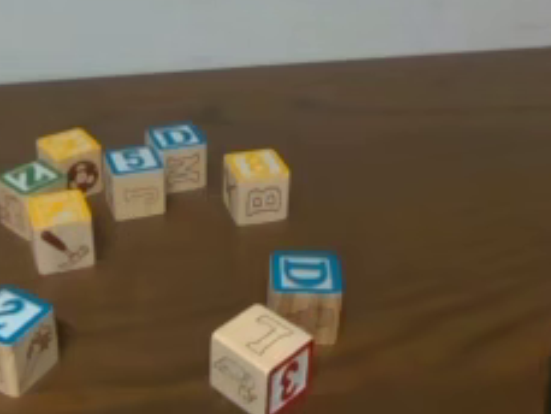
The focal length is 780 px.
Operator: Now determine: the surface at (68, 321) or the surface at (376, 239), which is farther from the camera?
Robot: The surface at (376, 239).
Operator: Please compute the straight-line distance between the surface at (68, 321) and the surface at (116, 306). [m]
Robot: 0.025 m.
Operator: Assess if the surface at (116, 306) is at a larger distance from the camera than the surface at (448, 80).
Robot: No.
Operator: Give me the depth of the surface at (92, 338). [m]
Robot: 0.356 m.
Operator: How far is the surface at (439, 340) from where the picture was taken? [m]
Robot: 0.375 m.
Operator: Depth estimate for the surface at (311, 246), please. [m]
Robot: 0.431 m.
